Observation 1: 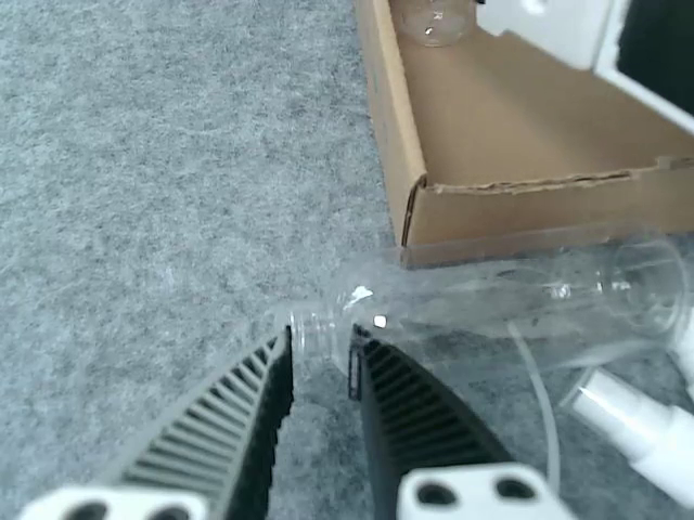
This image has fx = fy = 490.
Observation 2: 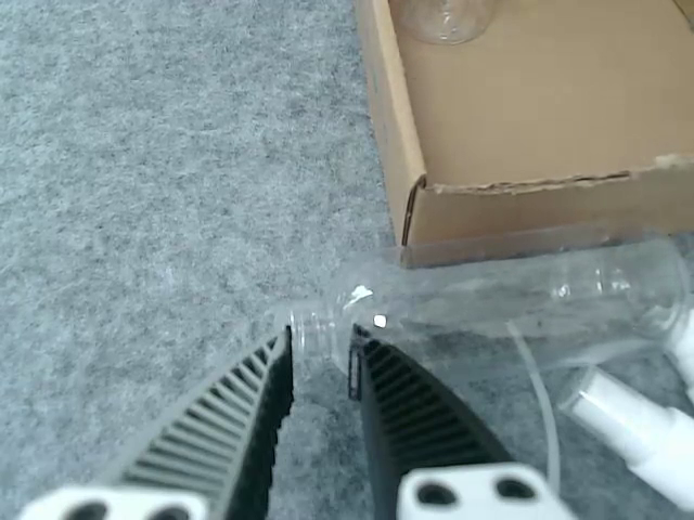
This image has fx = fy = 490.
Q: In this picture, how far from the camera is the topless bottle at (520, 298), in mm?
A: about 149mm
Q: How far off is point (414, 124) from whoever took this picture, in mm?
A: about 137mm
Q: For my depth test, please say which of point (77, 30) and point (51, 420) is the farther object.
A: point (77, 30)
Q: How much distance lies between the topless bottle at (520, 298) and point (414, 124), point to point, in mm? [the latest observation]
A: about 61mm
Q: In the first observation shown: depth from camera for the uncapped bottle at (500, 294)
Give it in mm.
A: about 156mm
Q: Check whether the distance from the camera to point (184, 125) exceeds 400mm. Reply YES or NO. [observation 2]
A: NO
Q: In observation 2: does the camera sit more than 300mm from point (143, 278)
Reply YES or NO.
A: NO
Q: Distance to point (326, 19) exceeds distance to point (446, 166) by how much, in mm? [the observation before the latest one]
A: about 42mm
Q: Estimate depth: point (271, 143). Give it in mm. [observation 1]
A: about 216mm
